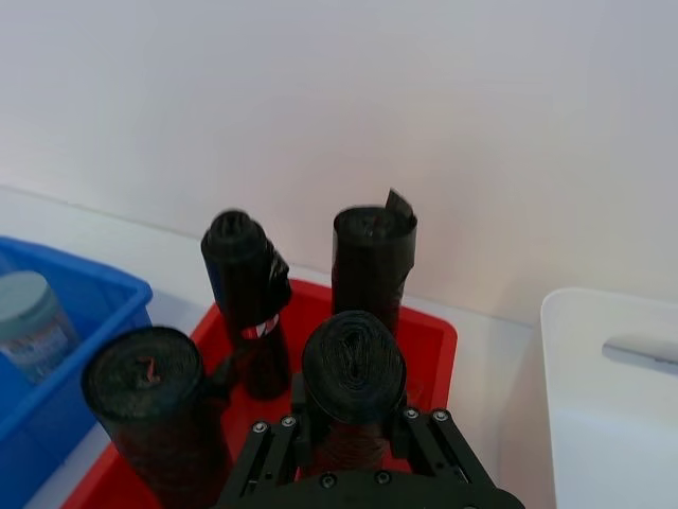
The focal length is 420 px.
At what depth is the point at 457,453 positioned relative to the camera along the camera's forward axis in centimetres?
12.8

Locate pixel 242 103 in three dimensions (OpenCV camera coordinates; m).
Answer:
(-0.080, -0.128, 0.352)

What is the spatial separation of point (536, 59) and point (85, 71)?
0.386m

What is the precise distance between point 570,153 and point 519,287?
13.2cm

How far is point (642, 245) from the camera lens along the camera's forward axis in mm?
310

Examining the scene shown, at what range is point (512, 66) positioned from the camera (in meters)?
0.267

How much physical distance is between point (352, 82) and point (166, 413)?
0.833 feet

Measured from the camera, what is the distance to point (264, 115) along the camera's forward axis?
0.351 m

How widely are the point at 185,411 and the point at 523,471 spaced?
187 millimetres

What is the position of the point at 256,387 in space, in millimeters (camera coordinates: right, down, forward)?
(-60, 100, 315)

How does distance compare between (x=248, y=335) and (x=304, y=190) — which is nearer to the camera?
(x=248, y=335)

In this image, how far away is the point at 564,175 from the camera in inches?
11.73

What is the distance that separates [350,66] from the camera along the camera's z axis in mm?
302

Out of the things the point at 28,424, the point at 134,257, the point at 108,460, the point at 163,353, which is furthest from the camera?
the point at 134,257

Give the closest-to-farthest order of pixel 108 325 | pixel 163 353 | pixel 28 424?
1. pixel 163 353
2. pixel 28 424
3. pixel 108 325

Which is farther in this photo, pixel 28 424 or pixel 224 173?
pixel 224 173

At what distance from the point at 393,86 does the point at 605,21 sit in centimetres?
13.0

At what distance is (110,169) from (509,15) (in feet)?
1.372

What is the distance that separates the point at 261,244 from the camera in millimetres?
239

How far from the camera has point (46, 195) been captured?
1.773 feet

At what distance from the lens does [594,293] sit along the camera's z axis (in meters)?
0.265

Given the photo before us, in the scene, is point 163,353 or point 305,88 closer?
point 163,353

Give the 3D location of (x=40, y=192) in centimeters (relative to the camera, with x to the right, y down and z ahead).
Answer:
(-38.7, -8.2, 54.0)
